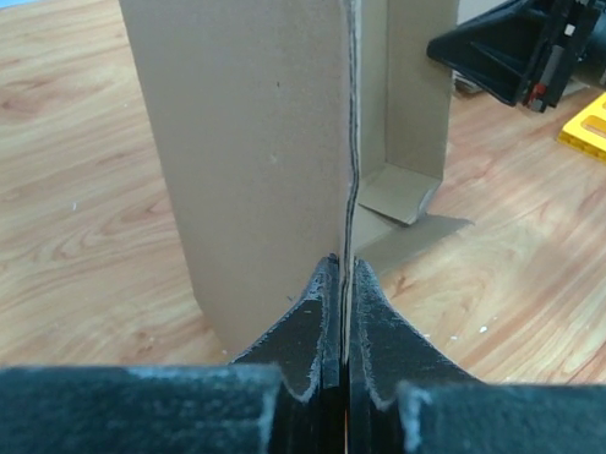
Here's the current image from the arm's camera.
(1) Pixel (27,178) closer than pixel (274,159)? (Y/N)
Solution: N
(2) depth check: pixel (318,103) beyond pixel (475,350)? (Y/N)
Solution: N
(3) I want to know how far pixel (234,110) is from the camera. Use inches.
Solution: about 6.8 inches
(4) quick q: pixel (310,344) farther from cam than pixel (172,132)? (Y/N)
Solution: N
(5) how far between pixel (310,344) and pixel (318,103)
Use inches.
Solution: about 2.6 inches
